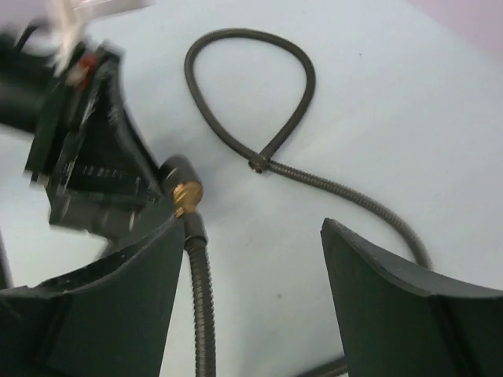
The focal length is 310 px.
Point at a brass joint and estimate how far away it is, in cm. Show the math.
Location: (187, 194)
Endpoints: (186, 182), (190, 212)
Span in pixels = sqrt((190 - 186)**2 + (212 - 182)**2) = 30 px
True span ~ 2.6 cm
Depth = focal length * true span / span in pixels = 310 * 2.6 / 30 = 26.9 cm
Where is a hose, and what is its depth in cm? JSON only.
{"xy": [261, 162], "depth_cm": 37.0}
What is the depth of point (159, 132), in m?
0.430
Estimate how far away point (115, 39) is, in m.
0.527
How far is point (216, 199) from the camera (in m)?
0.379
